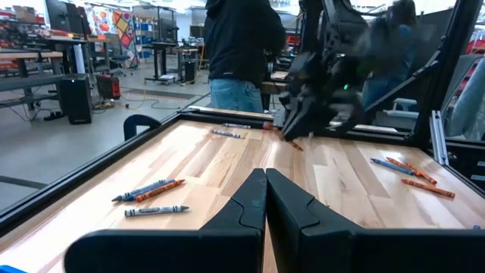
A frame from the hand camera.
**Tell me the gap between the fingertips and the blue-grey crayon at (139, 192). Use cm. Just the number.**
35.4

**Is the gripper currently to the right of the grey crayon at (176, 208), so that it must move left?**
yes

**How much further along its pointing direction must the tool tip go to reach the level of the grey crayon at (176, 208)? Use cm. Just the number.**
21.9

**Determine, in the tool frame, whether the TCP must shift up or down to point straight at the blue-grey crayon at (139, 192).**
down

